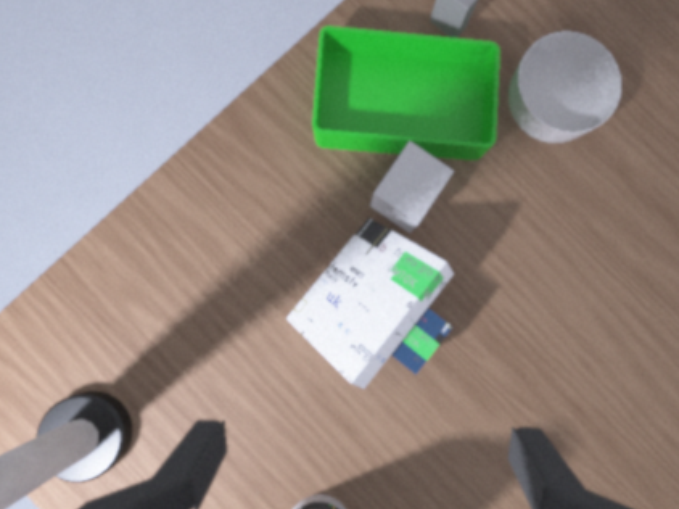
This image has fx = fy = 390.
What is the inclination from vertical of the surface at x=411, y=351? 90°.
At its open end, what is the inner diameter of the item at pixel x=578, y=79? 117 millimeters.
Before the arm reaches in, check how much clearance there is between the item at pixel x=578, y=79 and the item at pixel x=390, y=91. 24 millimeters.
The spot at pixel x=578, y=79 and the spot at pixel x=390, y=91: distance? 231 millimeters.
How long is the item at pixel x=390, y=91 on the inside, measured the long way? 193 millimeters.
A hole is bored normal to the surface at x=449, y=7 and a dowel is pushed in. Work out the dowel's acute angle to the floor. 1°.
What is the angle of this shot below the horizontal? 83°.
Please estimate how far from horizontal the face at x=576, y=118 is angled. 0°.
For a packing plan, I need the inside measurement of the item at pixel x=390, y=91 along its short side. 113 millimeters.
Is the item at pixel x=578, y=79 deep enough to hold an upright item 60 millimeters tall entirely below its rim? Nope.
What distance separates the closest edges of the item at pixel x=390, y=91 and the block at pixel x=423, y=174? 6 millimeters.
